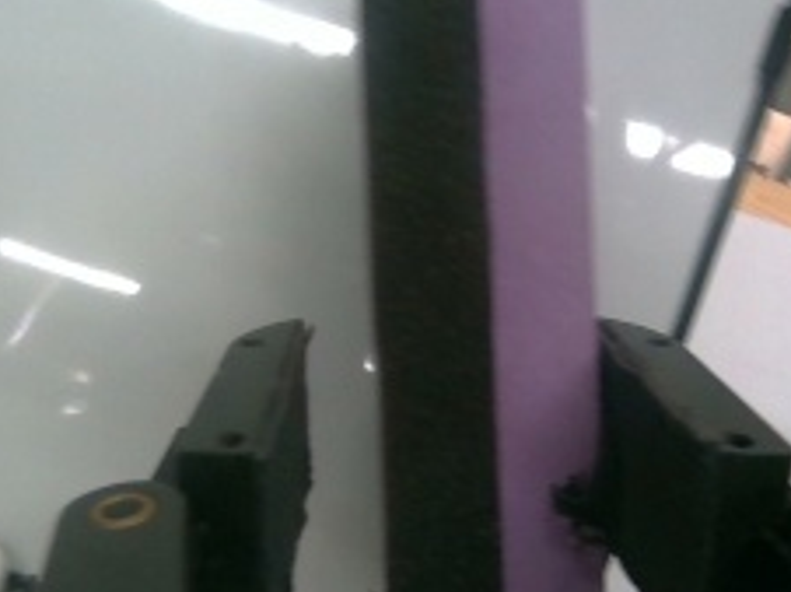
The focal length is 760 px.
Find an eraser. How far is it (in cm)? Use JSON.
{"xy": [481, 271], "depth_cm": 8.6}
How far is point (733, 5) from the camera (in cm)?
14.1
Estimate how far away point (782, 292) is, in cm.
34.0
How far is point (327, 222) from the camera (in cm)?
14.2
